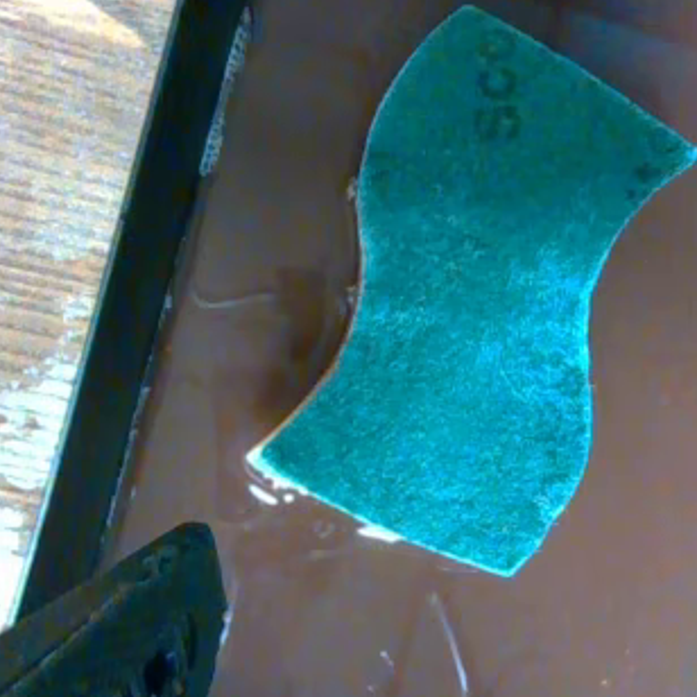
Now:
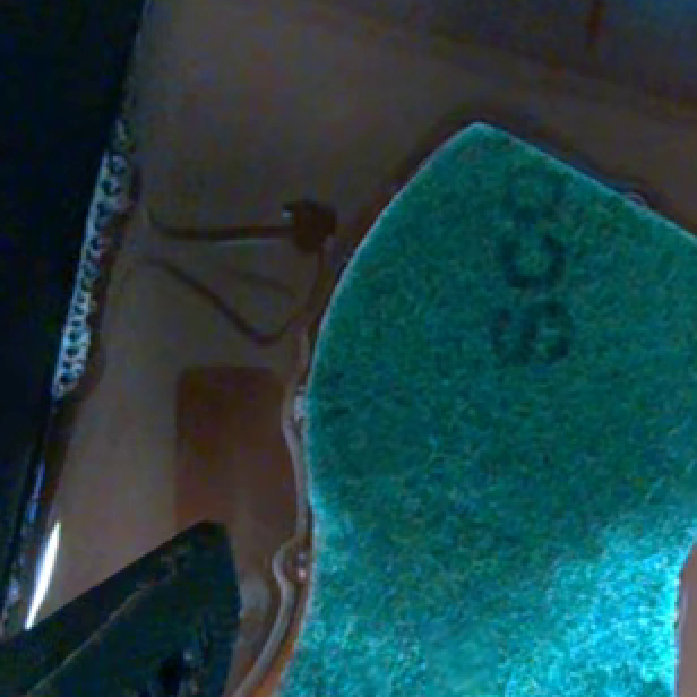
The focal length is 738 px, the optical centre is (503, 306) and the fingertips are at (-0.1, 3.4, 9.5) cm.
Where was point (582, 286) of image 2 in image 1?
[525, 98]
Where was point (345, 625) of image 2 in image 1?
[383, 308]
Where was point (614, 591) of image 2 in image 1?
[548, 299]
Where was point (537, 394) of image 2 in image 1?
[500, 157]
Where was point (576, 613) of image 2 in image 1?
[524, 306]
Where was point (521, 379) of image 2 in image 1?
[490, 148]
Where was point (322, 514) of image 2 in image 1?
[368, 244]
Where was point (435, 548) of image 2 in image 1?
[439, 252]
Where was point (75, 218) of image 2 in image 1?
[219, 71]
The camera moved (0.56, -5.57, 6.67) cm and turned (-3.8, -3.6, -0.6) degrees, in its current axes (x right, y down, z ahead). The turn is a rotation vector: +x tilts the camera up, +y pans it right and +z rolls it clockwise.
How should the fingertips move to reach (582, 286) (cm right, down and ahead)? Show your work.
Same point in image 1: (525, 98)
Lens distortion: small
Corrected for the turn = (525, 98) rotated by (3.8, 3.6, 0.6) degrees = (575, 44)
Disparity in y = 44 − 286 = -242 px
Pixels from centre = 44 − 306 = -262 px
Depth = (focal length × move down − pixels from centre × move ahead) ÷ disparity = (738 × (-5.57) − (-262) × 6.67) ÷ (-242) = (-4110.66 − (-1747.54)) ÷ (-242) = -2363.12 ÷ (-242) = 9.8 cm
Right of the camera = (x − centre x) × depth ÷ focal length = (582 − 503) × 9.8 ÷ 738 = 1.0 cm
Down from the camera = (y − centre y) × depth ÷ focal length = (286 − 306) × 9.8 ÷ 738 = -0.3 cm
Offset = (right, down, depth) − fingertips = (1.0, -0.3, 9.8) − (-0.1, 3.4, 9.5) = (1.1, -3.7, 0.3) cm
Would the fingertips close on that exact spot? no
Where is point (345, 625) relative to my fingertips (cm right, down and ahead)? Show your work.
Same point in image 1: (383, 308)
Lens distortion: small
Corrected for the turn = (383, 308) rotated by (3.8, 3.6, 0.6) degrees = (430, 258)
Disparity in y = 258 − 625 = -367 px
Pixels from centre = 258 − 306 = -48 px
Depth = (focal length × move down − pixels from centre × move ahead) ÷ disparity = (738 × (-5.57) − (-48) × 6.67) ÷ (-367) = (-4110.66 − (-320.16)) ÷ (-367) = -3790.5 ÷ (-367) = 10.3 cm
Right of the camera = (x − centre x) × depth ÷ focal length = (345 − 503) × 10.3 ÷ 738 = -2.2 cm
Down from the camera = (y − centre y) × depth ÷ focal length = (625 − 306) × 10.3 ÷ 738 = 4.5 cm
Offset = (right, down, depth) − fingertips = (-2.2, 4.5, 10.3) − (-0.1, 3.4, 9.5) = (-2.1, 1.1, 0.8) cm
Would the fingertips close on that exact spot? maybe
